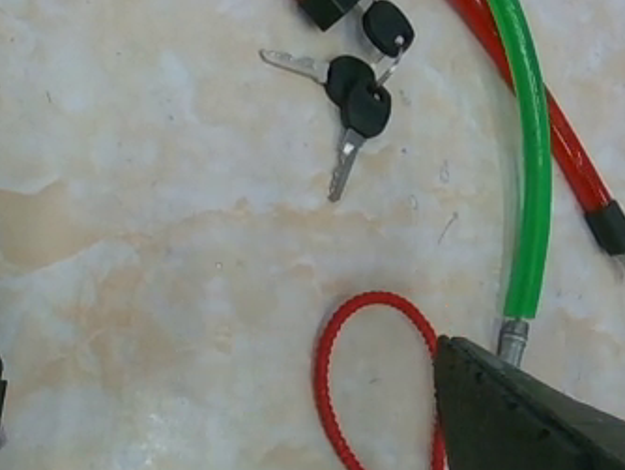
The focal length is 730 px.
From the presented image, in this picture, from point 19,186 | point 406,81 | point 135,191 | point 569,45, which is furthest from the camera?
point 569,45

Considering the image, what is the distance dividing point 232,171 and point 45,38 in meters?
0.082

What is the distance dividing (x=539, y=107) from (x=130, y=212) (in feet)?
0.673

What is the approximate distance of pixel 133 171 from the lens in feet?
0.831

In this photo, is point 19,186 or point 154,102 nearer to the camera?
point 19,186

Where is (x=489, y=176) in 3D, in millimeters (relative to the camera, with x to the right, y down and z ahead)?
(82, -27, 360)

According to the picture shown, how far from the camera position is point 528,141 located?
35.9cm

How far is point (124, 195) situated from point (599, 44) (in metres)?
0.300

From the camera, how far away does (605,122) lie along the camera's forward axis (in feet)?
1.379

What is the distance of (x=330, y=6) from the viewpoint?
11.55 inches

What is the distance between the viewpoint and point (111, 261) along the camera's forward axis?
0.243 m

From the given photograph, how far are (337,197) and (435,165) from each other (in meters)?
0.060

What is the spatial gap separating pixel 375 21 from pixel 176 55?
0.088 meters

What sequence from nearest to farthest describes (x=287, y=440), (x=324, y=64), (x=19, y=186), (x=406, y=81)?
(x=19, y=186) < (x=287, y=440) < (x=324, y=64) < (x=406, y=81)

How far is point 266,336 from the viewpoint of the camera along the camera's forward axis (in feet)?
0.902

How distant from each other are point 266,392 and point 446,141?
14.8cm

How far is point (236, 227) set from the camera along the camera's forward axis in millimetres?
275

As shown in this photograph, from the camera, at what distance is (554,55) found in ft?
1.326

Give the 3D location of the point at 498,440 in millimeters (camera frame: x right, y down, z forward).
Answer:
(29, 32, 118)

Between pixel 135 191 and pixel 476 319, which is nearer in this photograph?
pixel 135 191

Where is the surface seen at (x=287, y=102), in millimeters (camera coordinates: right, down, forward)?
(-11, -53, 297)

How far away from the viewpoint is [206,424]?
0.255 m

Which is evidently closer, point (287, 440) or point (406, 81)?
point (287, 440)
